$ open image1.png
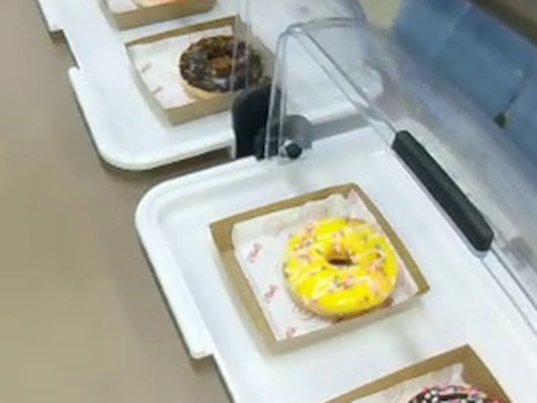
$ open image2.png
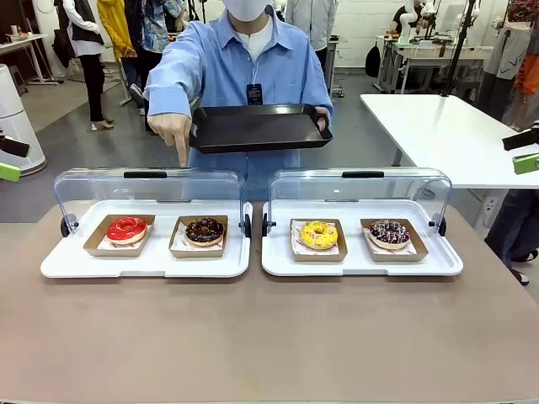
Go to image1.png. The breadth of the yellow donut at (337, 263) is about 9.0 cm.
